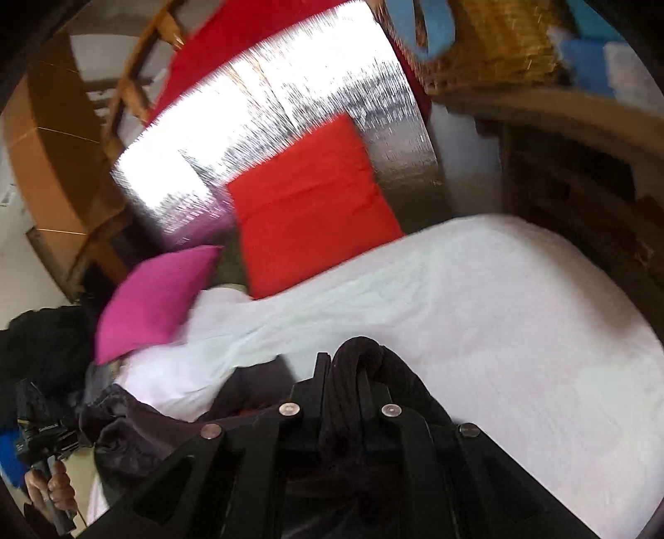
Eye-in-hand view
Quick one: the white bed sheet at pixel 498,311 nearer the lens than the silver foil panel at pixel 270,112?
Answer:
yes
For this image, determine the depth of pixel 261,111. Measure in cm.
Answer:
54.0
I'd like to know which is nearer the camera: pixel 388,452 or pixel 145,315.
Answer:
pixel 388,452
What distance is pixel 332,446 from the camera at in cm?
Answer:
7.4
